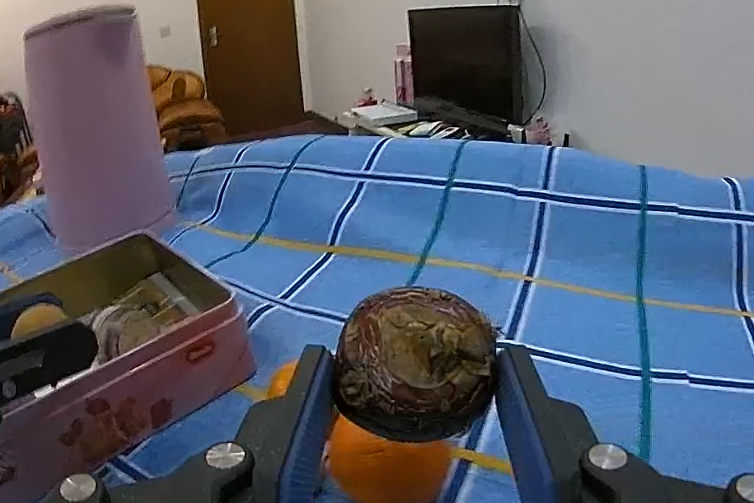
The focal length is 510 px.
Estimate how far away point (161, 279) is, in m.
0.34
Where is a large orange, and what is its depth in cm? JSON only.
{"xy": [380, 474], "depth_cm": 16.2}
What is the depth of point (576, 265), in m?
0.34
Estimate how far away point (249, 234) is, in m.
0.43
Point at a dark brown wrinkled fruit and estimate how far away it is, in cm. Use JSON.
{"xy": [416, 351], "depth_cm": 10.9}
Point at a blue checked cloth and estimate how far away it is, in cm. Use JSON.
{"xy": [751, 362], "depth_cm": 23.2}
